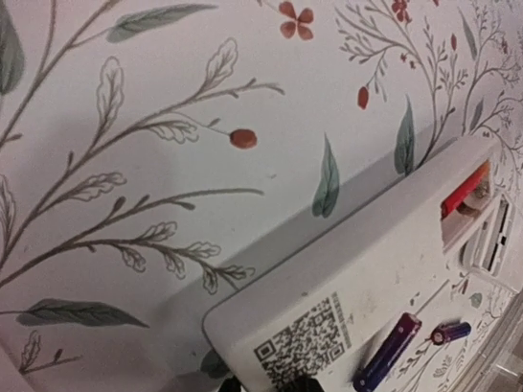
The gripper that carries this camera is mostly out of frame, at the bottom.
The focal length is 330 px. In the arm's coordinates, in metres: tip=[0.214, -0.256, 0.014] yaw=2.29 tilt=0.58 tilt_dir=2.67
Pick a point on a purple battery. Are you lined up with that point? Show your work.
Purple battery: at (370, 378)
Where the gripper would land: (271, 390)
Error right in the picture ~ 0.055 m
Error up in the picture ~ -0.025 m (as if seen from straight overhead; perspective puts the point's pixel above the landing spot)
Picture right, in the arm's axes = (cos(yaw), sin(yaw)) = (cos(2.29), sin(2.29)) = (-0.659, 0.752)
Picture up, in the arm's axes = (-sin(yaw), cos(yaw)) = (-0.752, -0.659)
Move = error right * picture right + error up * picture up = 0.055 * (-0.659, 0.752) + (-0.025) * (-0.752, -0.659) = (-0.017, 0.058) m
Target = tip + move = (0.214, -0.256) + (-0.017, 0.058) = (0.197, -0.198) m
Length of the move = sqrt((-0.017)**2 + 0.058**2) = 0.060 m
Lined up (within 0.02 m)? 0.060 >= 0.02, so no
